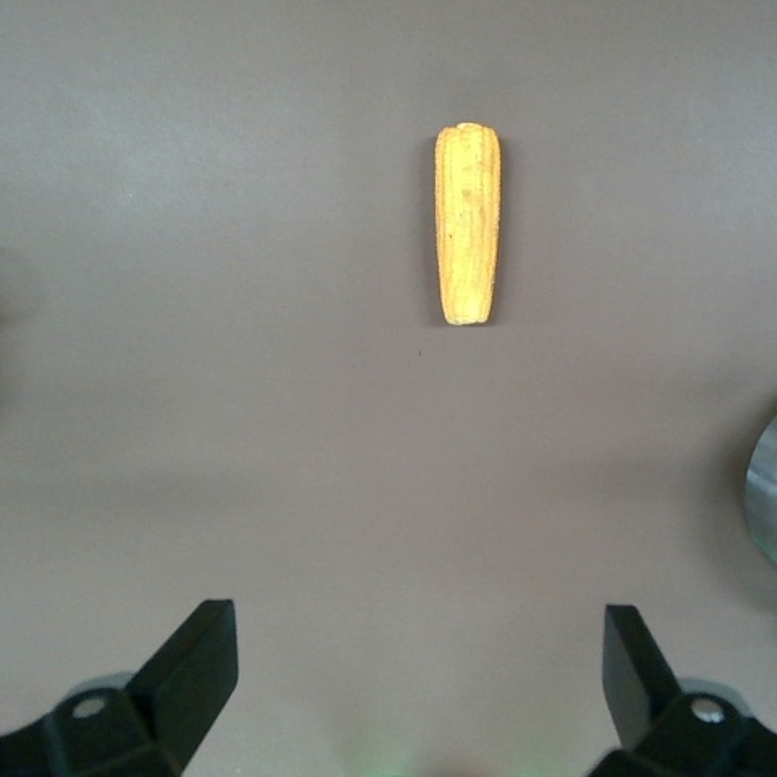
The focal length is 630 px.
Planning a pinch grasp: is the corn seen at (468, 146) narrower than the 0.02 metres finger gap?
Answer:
nope
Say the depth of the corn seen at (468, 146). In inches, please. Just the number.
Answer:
19
